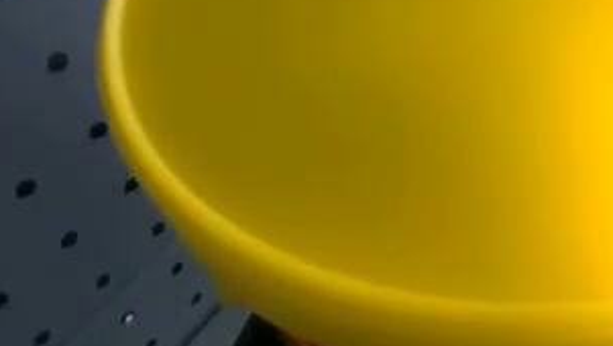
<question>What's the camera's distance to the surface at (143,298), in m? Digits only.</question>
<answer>0.273</answer>
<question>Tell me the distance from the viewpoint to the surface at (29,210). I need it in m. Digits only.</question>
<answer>0.224</answer>
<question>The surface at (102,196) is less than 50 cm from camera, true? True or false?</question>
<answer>true</answer>
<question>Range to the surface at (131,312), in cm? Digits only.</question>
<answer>27.1</answer>
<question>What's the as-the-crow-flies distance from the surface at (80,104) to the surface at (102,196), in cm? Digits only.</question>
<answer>3.4</answer>
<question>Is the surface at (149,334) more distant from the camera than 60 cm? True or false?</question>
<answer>false</answer>
